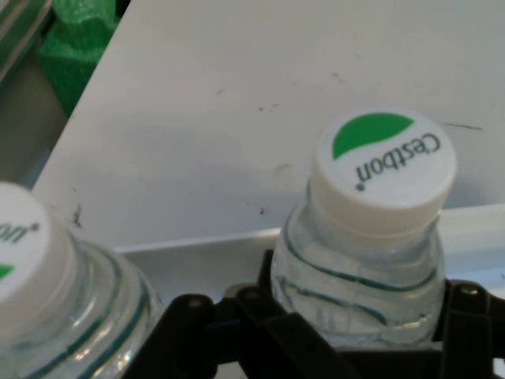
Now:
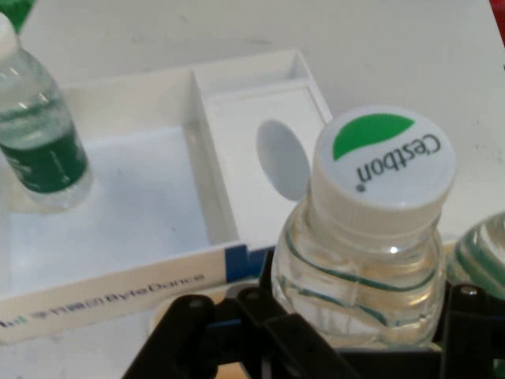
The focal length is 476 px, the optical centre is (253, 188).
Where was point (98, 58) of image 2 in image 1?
[206, 136]
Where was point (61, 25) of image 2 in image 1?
[154, 76]
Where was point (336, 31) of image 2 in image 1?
out of view
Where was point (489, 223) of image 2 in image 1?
out of view
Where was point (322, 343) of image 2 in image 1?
on the gripper
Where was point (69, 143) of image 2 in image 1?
out of view
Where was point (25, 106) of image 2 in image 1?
out of view
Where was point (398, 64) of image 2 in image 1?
out of view
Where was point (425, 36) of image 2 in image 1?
out of view
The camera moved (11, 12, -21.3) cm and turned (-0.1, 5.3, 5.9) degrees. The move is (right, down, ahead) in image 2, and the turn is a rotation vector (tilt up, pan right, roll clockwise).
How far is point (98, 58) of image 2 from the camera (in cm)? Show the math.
Same point in image 1: (206, 136)
Lens distortion: small
With the camera's turn undone = (206, 136) rotated by (0.1, -5.3, -5.9) degrees = (156, 142)
Shift in y = 142 − 58 = 84 px
Pixels from centre = 142 − 188 = -46 px
Depth = (focal length × move down − pixels from centre × move ahead) ÷ shift = (476 × 12 − (-46) × (-21.3)) ÷ 84 = (5712 − 979.8) ÷ 84 = 4732.2 ÷ 84 = 56.3 cm
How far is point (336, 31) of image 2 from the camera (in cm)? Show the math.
Same point in image 1: out of view, so can't triangulate
Estimated depth ≈ 59.7 cm
